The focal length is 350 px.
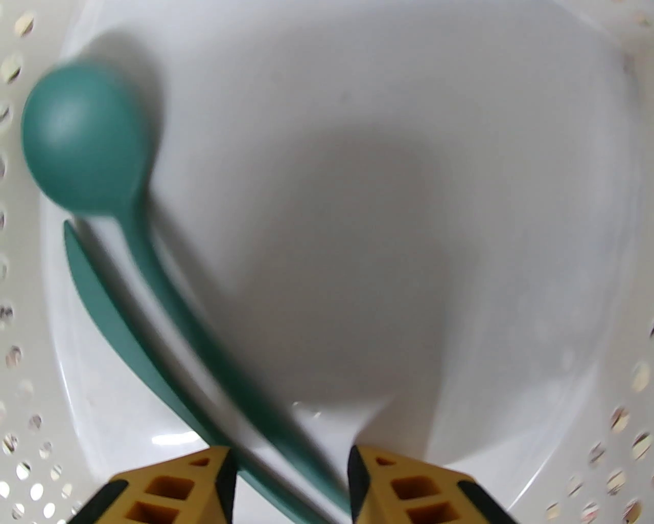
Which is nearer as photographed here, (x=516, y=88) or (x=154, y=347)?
(x=516, y=88)

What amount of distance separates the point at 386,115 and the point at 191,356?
0.078 metres

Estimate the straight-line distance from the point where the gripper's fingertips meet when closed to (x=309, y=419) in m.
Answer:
0.006

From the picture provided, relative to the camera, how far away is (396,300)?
78 mm

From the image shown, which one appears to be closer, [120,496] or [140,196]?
[120,496]

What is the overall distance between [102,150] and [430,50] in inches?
3.15

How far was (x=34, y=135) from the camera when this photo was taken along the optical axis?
6.4cm

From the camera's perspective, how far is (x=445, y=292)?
2.97 inches

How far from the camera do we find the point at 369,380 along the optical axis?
8.4 cm

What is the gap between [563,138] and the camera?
0.061 meters

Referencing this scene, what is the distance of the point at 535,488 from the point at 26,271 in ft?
0.652

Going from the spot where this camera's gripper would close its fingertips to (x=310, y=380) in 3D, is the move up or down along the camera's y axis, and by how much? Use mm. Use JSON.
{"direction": "up", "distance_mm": 19}

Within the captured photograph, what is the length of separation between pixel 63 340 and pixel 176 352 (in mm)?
48

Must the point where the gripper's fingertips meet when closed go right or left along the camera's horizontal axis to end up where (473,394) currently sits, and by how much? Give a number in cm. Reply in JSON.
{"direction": "right", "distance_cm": 4.7}

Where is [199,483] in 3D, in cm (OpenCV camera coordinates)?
(-2.2, 4.9, 6.3)

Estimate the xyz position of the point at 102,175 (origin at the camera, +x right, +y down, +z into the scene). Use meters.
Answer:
(-0.046, -0.021, 0.071)

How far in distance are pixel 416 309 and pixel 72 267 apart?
0.094 m

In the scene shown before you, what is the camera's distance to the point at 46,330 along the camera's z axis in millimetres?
92

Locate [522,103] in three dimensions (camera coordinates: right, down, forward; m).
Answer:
(0.055, -0.039, 0.061)

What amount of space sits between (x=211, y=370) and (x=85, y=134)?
2.69 inches

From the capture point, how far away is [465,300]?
7.5 cm

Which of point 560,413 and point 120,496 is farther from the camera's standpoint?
point 560,413

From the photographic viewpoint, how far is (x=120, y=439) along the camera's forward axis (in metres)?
0.104

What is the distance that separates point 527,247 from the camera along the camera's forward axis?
0.070 metres

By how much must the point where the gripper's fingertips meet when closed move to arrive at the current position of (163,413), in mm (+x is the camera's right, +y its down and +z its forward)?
(-45, -1, 6)
